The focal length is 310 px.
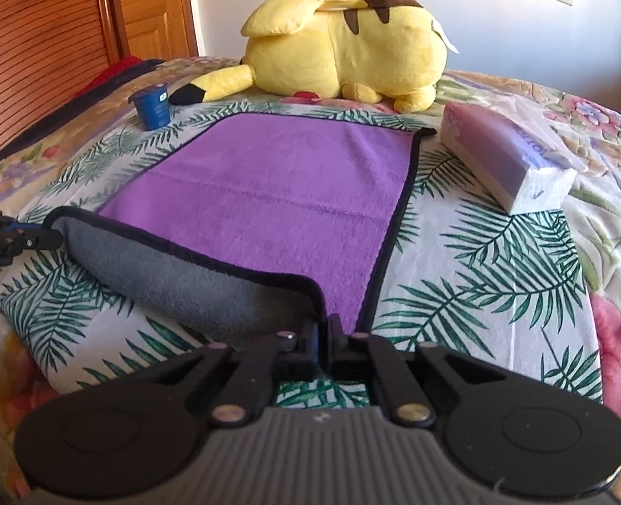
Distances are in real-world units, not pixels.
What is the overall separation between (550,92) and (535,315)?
70.9 cm

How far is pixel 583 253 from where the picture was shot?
22.2 cm

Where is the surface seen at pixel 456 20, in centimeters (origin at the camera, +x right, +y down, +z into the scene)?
(62.6, -101.6, 98.4)

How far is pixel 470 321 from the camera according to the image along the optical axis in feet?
0.582

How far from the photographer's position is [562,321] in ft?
0.548

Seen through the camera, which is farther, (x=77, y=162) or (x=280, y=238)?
(x=77, y=162)

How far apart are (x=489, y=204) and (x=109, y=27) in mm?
1016

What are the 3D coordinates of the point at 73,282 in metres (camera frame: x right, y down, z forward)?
(-0.205, 0.027, 0.214)

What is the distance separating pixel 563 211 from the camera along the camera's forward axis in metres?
0.251

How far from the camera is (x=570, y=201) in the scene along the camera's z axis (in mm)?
283

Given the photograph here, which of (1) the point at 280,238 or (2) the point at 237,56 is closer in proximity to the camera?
(1) the point at 280,238

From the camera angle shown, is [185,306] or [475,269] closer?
[185,306]

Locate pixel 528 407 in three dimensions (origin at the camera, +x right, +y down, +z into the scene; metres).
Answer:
(0.046, 0.033, 0.049)

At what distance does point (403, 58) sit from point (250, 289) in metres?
0.452

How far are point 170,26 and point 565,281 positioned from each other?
1.899 metres

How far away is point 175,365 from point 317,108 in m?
0.425

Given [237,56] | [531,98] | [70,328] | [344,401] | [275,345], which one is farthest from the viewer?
[237,56]

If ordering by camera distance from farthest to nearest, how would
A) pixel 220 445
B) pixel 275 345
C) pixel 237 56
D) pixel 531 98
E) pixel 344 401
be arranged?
pixel 237 56
pixel 531 98
pixel 344 401
pixel 275 345
pixel 220 445

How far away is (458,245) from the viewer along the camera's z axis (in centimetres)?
22.4

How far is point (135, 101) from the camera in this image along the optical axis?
0.389 metres

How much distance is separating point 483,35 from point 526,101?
0.820 m

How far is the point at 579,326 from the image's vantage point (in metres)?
0.161

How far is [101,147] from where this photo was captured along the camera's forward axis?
15.93 inches
